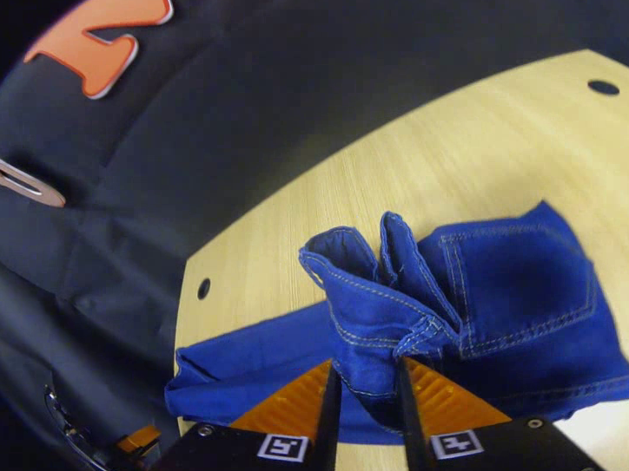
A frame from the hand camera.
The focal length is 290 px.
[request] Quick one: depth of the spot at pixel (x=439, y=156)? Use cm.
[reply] 30.5 cm or so.
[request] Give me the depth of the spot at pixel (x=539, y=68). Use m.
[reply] I'd estimate 0.256 m.
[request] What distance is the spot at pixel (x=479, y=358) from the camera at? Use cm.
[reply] The depth is 13.5 cm.
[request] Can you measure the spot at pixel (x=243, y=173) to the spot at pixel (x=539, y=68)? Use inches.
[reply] roughly 21.4 in
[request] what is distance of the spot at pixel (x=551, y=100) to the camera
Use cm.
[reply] Roughly 22.2 cm from the viewpoint.
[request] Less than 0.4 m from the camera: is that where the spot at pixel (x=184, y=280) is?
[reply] No.
